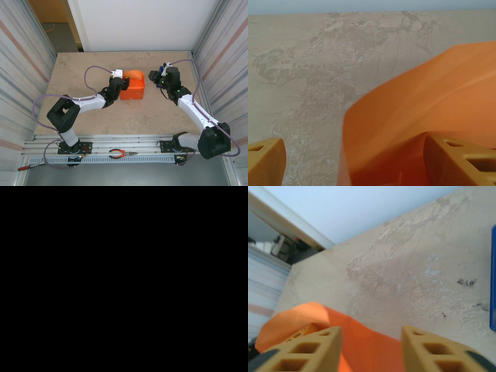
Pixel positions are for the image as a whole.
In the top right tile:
[request] what move, relative to the hand itself, reaches the curled paper @ (433, 98)
[inches] Answer in JSON. Count right and down and forward as positive.
[reply] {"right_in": 1.3, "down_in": -1.0, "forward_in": 0.1}
